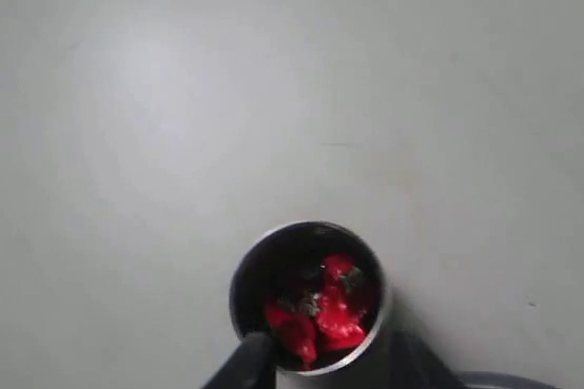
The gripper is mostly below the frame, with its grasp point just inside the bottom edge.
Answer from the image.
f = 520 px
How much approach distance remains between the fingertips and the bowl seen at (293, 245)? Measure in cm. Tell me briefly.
Estimated 12.0 centimetres.
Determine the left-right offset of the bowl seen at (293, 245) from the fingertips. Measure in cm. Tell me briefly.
It's 1.7 centimetres to the left.
